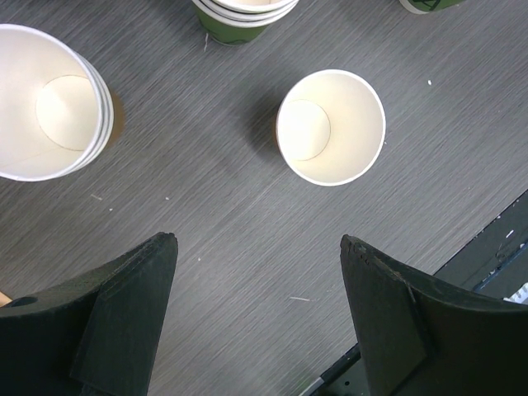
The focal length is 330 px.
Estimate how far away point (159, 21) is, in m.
0.295
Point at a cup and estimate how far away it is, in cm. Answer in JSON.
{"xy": [331, 119], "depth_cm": 32.9}
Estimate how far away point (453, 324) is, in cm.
6.2
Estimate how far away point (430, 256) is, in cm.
39.4
